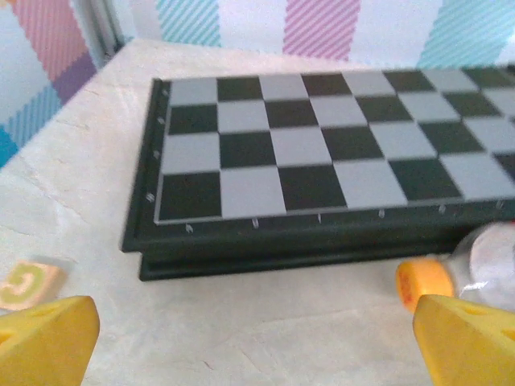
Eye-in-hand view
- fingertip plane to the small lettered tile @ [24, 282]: 3.3 inches
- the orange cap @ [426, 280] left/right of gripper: right
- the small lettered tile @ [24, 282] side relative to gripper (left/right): left
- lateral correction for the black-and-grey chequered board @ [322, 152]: right
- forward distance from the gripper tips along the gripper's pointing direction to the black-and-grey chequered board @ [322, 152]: 6.1 inches
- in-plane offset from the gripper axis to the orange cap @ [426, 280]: 3.6 inches to the right / 1.6 inches down
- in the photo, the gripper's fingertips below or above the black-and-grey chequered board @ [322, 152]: below
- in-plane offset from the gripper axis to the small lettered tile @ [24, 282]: 5.7 inches to the left / 2.5 inches down
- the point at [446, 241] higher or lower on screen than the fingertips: higher
